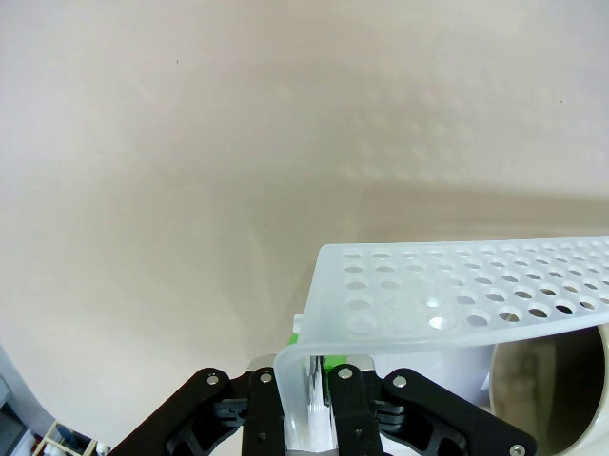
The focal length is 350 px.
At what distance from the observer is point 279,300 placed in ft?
0.627

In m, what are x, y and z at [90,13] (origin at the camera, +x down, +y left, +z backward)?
(-0.115, 0.112, -0.128)

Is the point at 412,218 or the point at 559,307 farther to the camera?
the point at 412,218

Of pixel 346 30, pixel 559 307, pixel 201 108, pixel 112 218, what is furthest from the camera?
pixel 112 218

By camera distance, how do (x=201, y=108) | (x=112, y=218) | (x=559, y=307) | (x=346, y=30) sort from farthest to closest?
(x=112, y=218) → (x=201, y=108) → (x=346, y=30) → (x=559, y=307)

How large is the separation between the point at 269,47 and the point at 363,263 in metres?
0.099

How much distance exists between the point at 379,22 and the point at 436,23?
0.025 metres

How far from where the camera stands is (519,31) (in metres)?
0.112

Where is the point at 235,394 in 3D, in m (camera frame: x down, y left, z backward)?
(0.049, 0.021, -0.095)

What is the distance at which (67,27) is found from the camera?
0.132 metres

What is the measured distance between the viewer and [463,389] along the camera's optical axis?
205mm

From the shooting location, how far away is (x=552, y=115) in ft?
0.415

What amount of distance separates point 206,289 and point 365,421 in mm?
141

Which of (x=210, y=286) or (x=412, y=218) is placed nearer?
(x=412, y=218)

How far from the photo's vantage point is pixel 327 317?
4.05 inches

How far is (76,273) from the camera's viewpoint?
20.9 centimetres

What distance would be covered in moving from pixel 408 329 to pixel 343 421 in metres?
0.035

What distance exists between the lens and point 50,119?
0.158 metres

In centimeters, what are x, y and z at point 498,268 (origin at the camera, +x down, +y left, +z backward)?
(1.4, -7.4, -11.8)

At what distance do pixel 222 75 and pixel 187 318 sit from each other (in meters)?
0.149

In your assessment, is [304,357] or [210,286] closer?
[304,357]

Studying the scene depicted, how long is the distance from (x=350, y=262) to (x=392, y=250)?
0.020 m

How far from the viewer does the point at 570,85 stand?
118 mm
